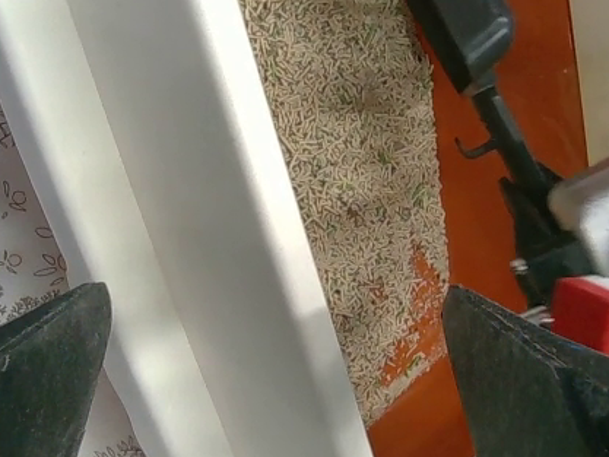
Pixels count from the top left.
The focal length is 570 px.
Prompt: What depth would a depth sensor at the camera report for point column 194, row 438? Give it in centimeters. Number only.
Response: 18.9

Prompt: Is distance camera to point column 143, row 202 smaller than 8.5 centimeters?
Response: No.

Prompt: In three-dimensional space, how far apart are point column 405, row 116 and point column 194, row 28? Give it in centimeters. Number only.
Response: 26.1

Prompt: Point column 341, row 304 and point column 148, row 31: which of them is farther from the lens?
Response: point column 341, row 304

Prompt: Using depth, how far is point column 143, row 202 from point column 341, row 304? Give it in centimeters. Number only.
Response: 20.8

